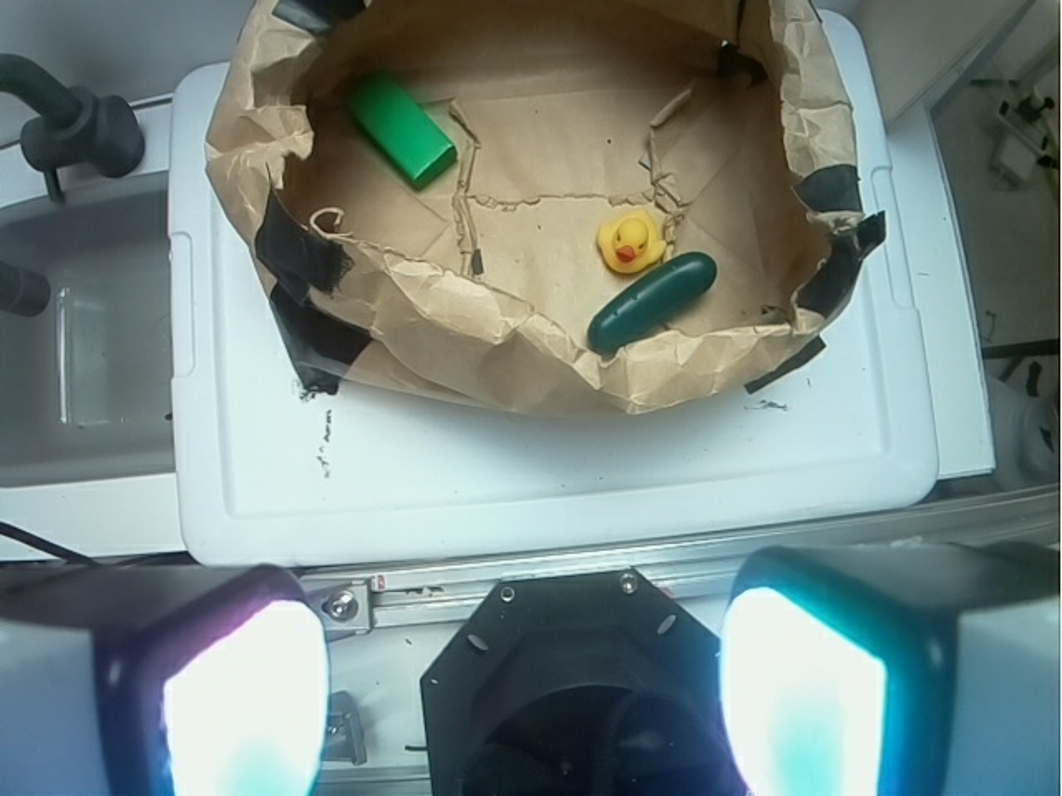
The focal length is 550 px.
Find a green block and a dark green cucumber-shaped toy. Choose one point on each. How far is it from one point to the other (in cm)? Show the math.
Green block: at (392, 120), depth ≈ 29.0 cm
Dark green cucumber-shaped toy: at (676, 282), depth ≈ 27.0 cm
Offset in the image plane ≈ 17.3 cm
Depth offset = 29.0 - 27.0 = 2.0 cm
Total distance = √(offset in the image plane² + depth offset²) = √(17.3² + 2.0²) = 17.4 cm
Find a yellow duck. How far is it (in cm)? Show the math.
Location: (628, 244)
Edges: (619, 220), (643, 269)
Size in the image = √((643 - 619)² + (269 - 220)²) = 55 px
Physical size ≈ 2.9 cm
Distance from the camera = focal length × physical size / size in the image = 550 × 2.9 / 55 = 29.0 cm
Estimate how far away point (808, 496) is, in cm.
27.7
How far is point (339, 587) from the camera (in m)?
0.281
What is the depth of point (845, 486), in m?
0.277
